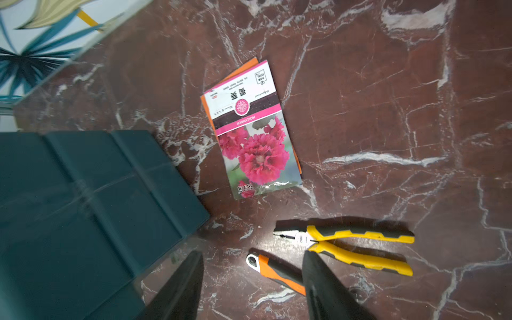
(1) Report the distance the orange-handled wrench lies ahead of the fingertips along the gripper's heading.
Solution: 12.0 centimetres
(2) What's the distance from the claw tips to the pink-flower bag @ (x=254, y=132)?
Solution: 20.7 centimetres
(3) From the jaws, how far left or right is the orange-handled wrench?
Solution: Right 3.8 centimetres
